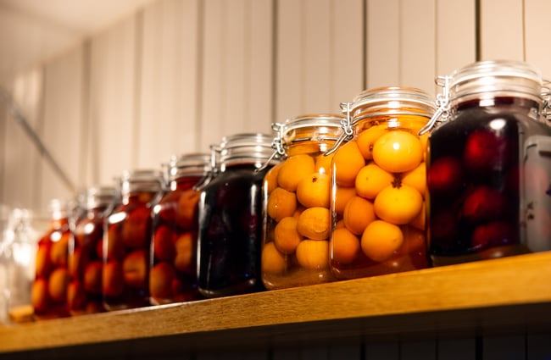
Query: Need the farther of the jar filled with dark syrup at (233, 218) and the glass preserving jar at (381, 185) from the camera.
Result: the jar filled with dark syrup
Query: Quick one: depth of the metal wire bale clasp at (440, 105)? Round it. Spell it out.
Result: five feet
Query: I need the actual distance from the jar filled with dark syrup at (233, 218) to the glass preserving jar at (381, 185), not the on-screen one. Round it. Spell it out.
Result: one foot
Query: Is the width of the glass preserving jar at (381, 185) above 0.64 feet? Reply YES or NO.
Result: NO
